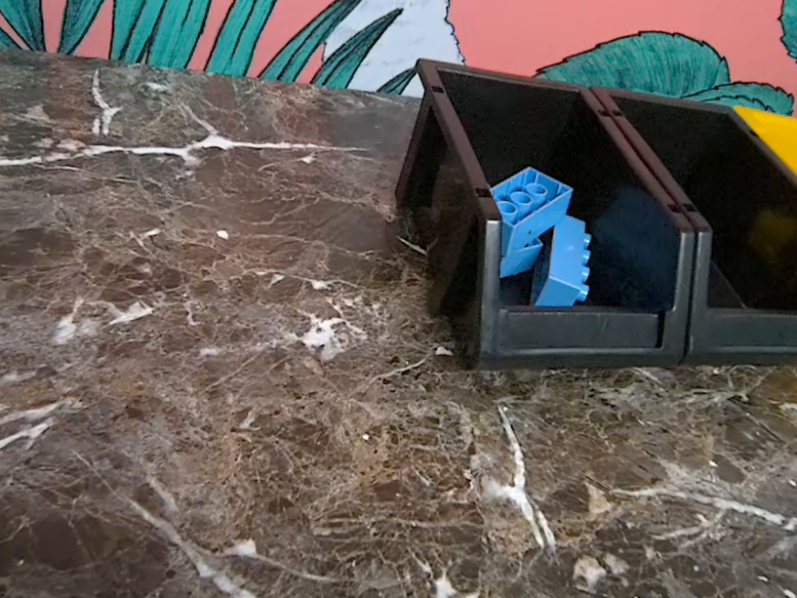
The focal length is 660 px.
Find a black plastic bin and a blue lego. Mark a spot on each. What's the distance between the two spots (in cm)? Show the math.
Black plastic bin: pixel (497, 123), depth ≈ 42.5 cm
Blue lego: pixel (562, 269), depth ≈ 36.5 cm
Gap in the image plane ≈ 9.6 cm
Depth gap = 42.5 − 36.5 = 6.0 cm
Total distance = √(gap in the image plane² + depth gap²) = √(9.6² + 6.0²) = 11.3 cm
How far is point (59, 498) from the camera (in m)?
0.246
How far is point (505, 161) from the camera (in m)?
0.446
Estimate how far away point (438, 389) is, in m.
0.330
